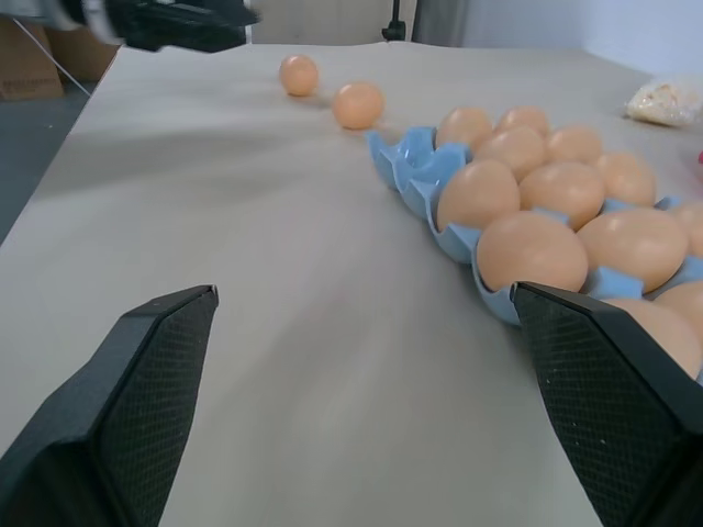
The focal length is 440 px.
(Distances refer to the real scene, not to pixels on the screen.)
Query: distance between pixel (146,492) and pixel (561,280)? Roughly is fine.
Result: about 17 centimetres
Query: Of pixel (611,362) and pixel (375,113), which sits deeper in the scene?
Result: pixel (375,113)
Query: Estimate depth: pixel (594,345). Roughly is fine.
Result: about 7 centimetres
Query: Please compare pixel (146,492) and pixel (555,370) and say which is nearer to the camera.
Result: pixel (146,492)
Query: Pixel (168,372) — depth? Roughly is fine.
Result: about 7 centimetres
Query: Pixel (561,280): less than 30 centimetres from camera? True or false?
Result: true
Query: What is the true 3D distance from pixel (555,370) to pixel (611,362)? Roughly is fine.
Result: about 2 centimetres
Query: In the actual world, pixel (594,345) is how far from pixel (375,113)? Roughly is fine.
Result: about 34 centimetres
